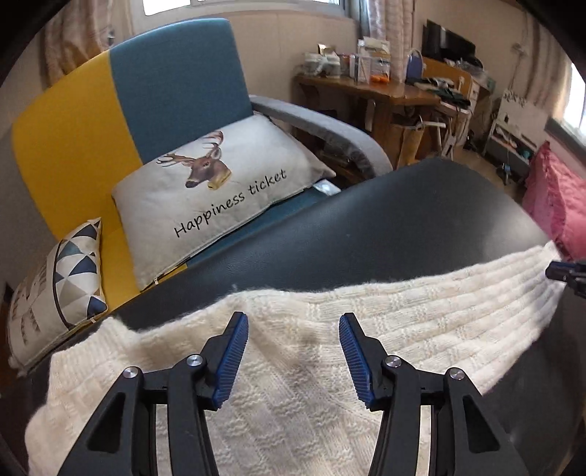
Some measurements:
**Question:** What depth would a depth sensor at the camera report for the cream sweater at (293, 366)?
A. 24 centimetres
B. 39 centimetres
C. 14 centimetres
**Answer:** C.

**Question:** Find the distance between the point at (275, 92) and the camera.
A. 44 centimetres
B. 85 centimetres
**Answer:** B.

**Question:** how far away is the point at (363, 348) from the camera in this shot
A. 5 centimetres
B. 9 centimetres
C. 15 centimetres
D. 3 centimetres
**Answer:** B.

**Question:** How far is the cream sweater at (293, 366) away from the point at (260, 401)?
A. 3 centimetres
B. 2 centimetres
**Answer:** A.

**Question:** For the log: distance between the point at (173, 318) and the point at (275, 92)?
A. 107 centimetres
B. 486 centimetres
C. 228 centimetres
**Answer:** A.

**Question:** I'm checking: the point at (412, 227) further than 50 centimetres from the camera?
A. No
B. Yes
**Answer:** A.

**Question:** Work out how far the point at (170, 335) is from the camera's viewpoint.
A. 29 centimetres
B. 15 centimetres
**Answer:** B.

